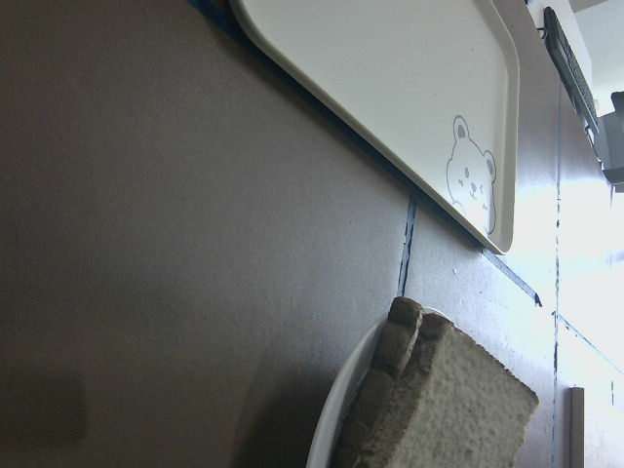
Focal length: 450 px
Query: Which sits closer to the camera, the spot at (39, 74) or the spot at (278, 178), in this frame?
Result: The spot at (39, 74).
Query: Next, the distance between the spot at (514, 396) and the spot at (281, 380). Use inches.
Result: About 5.2 in.
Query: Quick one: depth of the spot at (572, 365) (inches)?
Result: About 25.1 in.
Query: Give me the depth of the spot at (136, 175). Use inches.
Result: About 7.1 in.
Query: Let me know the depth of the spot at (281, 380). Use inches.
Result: About 9.0 in.
